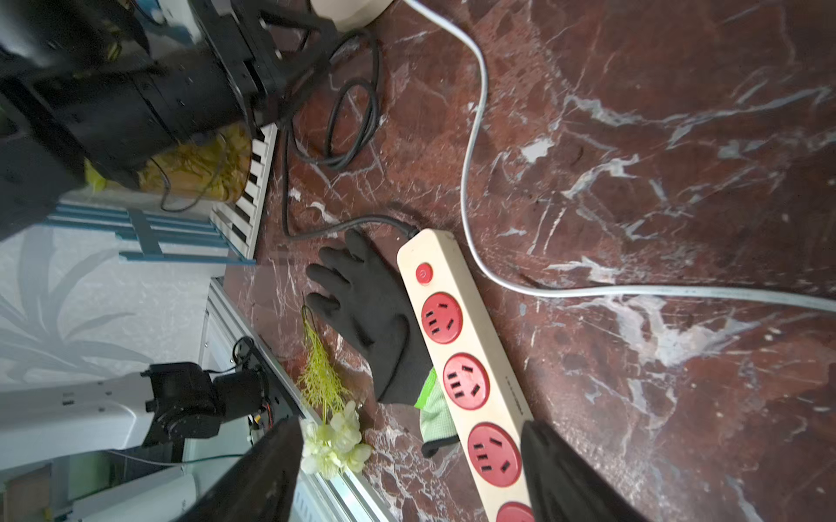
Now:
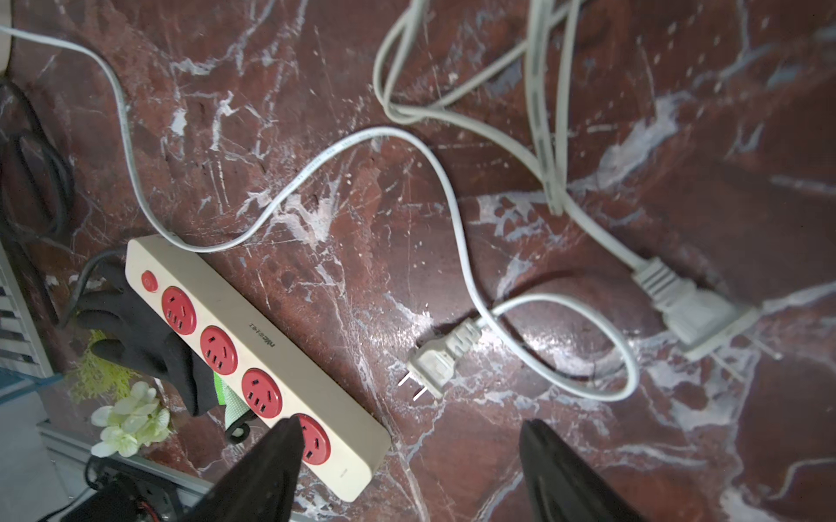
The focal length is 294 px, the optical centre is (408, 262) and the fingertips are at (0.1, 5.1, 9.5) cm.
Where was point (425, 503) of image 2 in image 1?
out of view
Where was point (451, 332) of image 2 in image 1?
out of view
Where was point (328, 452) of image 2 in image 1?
out of view
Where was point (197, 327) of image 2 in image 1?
[454, 345]
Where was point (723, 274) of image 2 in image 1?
out of view
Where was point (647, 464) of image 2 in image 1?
out of view
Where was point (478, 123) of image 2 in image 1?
out of view
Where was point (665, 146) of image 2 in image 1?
out of view
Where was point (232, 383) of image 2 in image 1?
[459, 418]
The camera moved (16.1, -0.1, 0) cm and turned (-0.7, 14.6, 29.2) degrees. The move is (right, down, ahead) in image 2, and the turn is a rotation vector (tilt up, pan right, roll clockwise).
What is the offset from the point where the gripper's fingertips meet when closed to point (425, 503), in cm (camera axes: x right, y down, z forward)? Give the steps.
Same point in image 1: out of view, so can't triangulate
Estimated depth ≈ 21.5 cm
Right of the camera ≈ 1.3 cm
Down from the camera ≈ 16.5 cm
From the fingertips = (right, down, depth) - fingertips = (1.3, 16.5, 21.5) - (0.1, 5.1, 9.5) = (1.2, 11.4, 12.0) cm
Is that point where the fingertips would close? no
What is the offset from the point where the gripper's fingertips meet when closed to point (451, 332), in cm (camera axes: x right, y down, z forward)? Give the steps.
Same point in image 1: out of view, so can't triangulate
Estimated depth ≈ 17.0 cm
Right of the camera ≈ 2.5 cm
Down from the camera ≈ 3.8 cm
From the fingertips = (right, down, depth) - fingertips = (2.5, 3.8, 17.0) - (0.1, 5.1, 9.5) = (2.4, -1.3, 7.5) cm
Is that point where the fingertips would close? no
